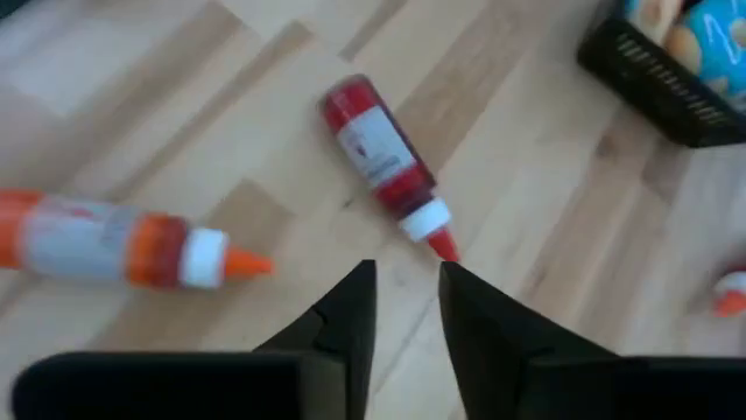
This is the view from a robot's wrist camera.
Compared with the right side of the image, does the left side show less or more of the orange bottle near <106, 238>?
more
To slide the orange bottle near <106, 238> toward the centre of the photo, which side of it should you push on, left or right?
left
